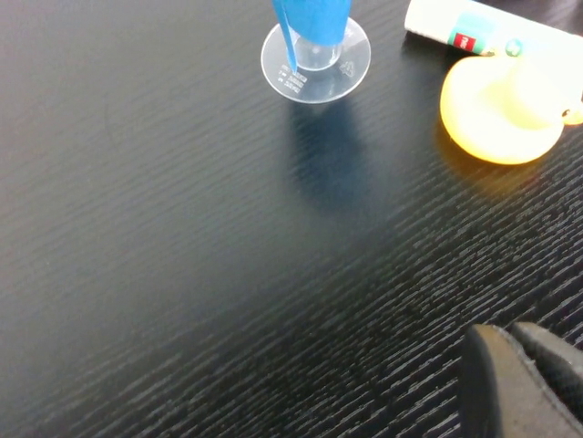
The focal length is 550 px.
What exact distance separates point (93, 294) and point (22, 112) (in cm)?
10.4

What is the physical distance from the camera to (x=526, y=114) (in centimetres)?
20.7

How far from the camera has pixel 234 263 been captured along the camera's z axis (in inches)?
8.97

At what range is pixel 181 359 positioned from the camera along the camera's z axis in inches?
8.41

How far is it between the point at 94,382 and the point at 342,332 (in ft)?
0.317

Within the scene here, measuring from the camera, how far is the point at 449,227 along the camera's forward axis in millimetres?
227

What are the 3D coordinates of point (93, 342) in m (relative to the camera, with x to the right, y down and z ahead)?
(-0.079, 0.046, 0.219)

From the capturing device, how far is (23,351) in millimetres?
220

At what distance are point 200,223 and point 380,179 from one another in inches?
3.12

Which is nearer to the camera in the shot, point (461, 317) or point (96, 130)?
point (461, 317)

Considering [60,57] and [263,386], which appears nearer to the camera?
[263,386]

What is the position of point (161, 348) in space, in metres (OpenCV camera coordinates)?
(-0.051, 0.048, 0.216)

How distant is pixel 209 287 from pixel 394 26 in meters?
0.154

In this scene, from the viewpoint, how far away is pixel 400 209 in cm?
23.2

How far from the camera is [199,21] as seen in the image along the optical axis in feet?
0.928

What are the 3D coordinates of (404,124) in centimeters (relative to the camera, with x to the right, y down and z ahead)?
(5.0, -4.5, 24.8)

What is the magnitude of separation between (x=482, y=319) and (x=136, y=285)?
0.450ft

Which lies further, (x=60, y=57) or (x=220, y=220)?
(x=60, y=57)

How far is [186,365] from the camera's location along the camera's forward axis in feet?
0.697

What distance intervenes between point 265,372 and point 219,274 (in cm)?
4.4

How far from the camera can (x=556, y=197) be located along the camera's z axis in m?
0.228
